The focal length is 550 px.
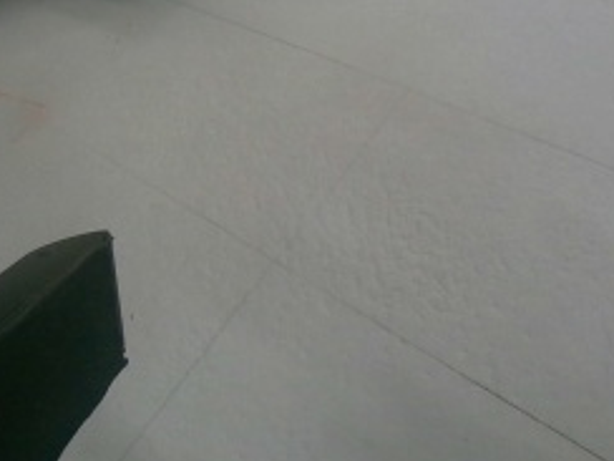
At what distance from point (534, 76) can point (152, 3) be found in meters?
0.199

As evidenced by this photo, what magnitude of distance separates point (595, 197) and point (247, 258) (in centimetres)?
12.6

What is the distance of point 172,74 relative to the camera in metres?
0.261

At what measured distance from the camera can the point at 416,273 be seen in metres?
0.187

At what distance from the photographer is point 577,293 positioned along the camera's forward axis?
172mm

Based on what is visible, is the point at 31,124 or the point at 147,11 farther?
the point at 147,11

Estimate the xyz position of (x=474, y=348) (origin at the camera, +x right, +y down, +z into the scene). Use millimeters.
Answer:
(53, 37, 171)

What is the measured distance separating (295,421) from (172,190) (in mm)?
107

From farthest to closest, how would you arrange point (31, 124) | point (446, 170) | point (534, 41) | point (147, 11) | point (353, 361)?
point (147, 11), point (31, 124), point (534, 41), point (446, 170), point (353, 361)

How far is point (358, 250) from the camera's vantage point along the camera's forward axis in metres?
0.196

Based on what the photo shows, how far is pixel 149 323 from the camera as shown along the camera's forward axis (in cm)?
19.9

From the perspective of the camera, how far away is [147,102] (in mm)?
255

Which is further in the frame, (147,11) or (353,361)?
(147,11)

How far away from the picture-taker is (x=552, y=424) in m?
0.156

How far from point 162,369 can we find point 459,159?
0.429ft

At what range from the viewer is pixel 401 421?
0.542 ft

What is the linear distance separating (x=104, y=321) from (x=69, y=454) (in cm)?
12.1

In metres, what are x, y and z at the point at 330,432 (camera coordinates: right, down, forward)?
(0.008, 0.061, 0.168)

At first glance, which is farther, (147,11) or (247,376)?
(147,11)

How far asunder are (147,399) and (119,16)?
8.07 inches

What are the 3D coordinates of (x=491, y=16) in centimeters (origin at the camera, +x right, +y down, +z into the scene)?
(8.3, -9.6, 23.7)

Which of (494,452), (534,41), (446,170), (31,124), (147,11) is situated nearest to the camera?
(494,452)

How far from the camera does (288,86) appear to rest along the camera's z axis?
0.242 meters
